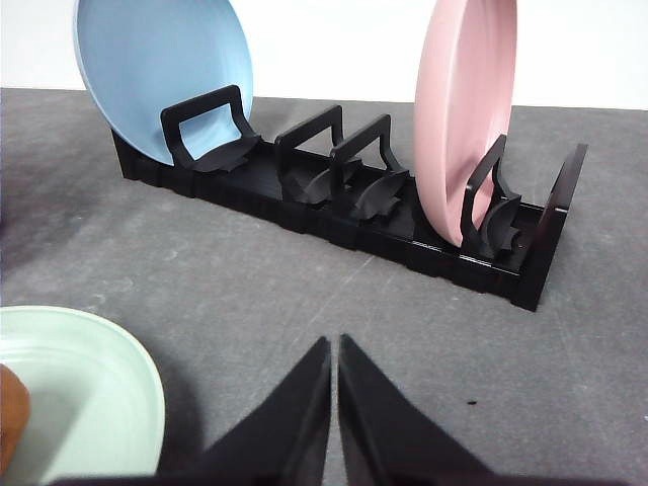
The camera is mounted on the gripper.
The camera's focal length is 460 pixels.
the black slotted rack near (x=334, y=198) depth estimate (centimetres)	36
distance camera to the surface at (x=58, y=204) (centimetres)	42
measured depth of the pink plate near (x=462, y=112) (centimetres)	36
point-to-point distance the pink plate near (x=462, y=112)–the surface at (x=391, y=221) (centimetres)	10
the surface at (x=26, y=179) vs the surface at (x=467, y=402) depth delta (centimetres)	21
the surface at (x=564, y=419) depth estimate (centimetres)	24
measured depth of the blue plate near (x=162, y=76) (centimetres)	45
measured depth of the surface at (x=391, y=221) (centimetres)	39
